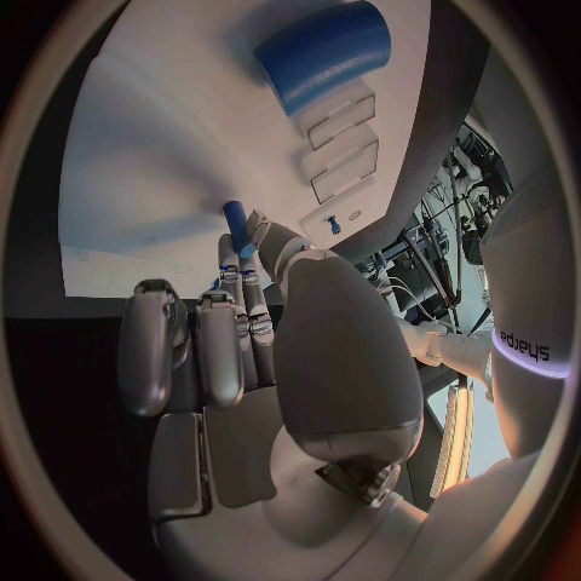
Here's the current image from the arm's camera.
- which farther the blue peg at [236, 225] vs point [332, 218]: point [332, 218]
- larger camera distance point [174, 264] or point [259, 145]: point [174, 264]
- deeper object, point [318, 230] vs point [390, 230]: point [390, 230]
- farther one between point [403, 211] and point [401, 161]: point [403, 211]
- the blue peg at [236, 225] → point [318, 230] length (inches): 6.3
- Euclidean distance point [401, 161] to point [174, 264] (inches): 12.5
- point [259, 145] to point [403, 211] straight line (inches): 16.2
